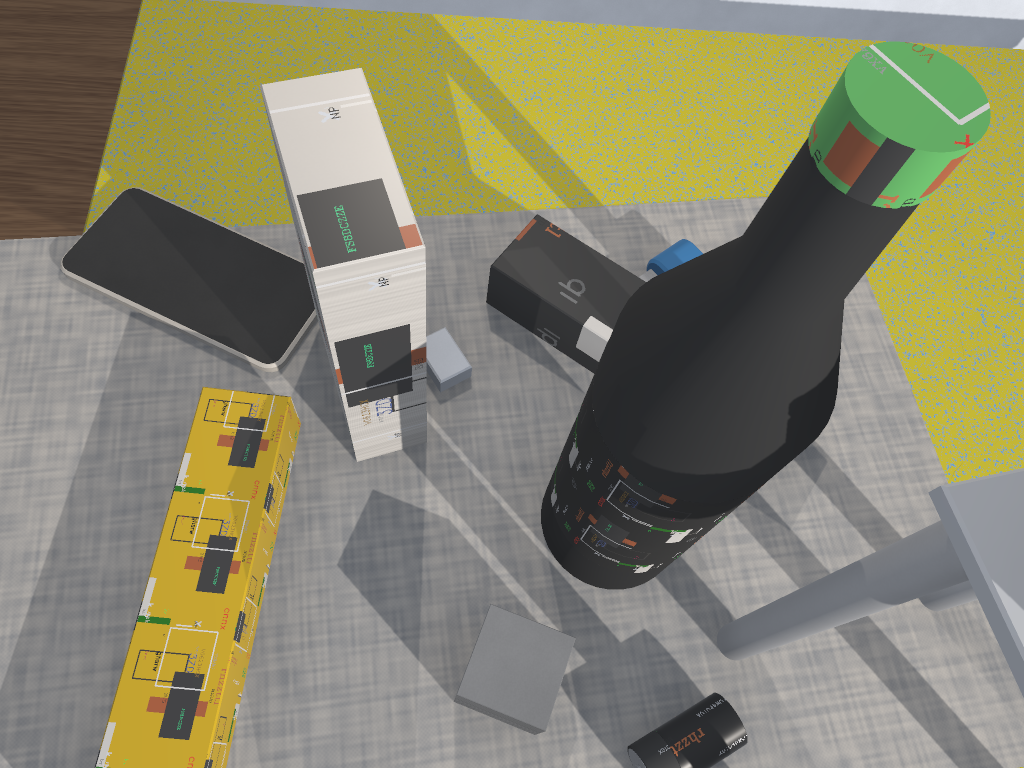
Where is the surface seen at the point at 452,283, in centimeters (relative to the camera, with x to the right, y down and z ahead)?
(-3.6, -6.2, 48.5)

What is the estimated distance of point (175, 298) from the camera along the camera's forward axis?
0.453m

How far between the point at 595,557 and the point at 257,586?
0.531ft

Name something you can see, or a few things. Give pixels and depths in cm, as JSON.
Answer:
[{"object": "bottle", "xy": [752, 327], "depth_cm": 21.3}, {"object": "phone", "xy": [196, 278], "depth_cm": 46.0}]

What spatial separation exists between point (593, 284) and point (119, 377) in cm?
26.8

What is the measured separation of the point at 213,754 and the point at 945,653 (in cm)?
36.2

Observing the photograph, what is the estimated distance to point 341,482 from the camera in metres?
0.423

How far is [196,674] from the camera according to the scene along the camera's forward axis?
0.342m

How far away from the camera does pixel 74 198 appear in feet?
4.122

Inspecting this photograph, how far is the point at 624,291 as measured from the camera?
44.5cm

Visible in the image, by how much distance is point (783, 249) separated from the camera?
0.627 feet

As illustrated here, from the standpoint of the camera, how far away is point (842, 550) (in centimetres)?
43.3

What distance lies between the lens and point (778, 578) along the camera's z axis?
423 mm

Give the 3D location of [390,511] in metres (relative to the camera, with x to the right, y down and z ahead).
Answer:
(-0.064, 0.067, 0.419)

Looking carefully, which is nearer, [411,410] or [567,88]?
[411,410]

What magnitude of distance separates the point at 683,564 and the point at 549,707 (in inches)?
4.56

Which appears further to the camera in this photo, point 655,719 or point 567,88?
point 567,88

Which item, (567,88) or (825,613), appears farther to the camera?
(567,88)
